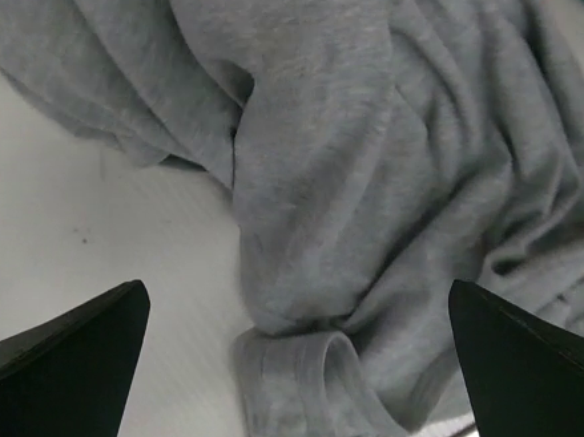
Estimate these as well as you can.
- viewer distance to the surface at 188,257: 25.5 cm
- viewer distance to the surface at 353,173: 21.1 cm
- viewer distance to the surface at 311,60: 16.4 cm
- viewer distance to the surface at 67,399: 10.1 cm
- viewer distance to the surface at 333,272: 25.1 cm
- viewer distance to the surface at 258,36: 15.5 cm
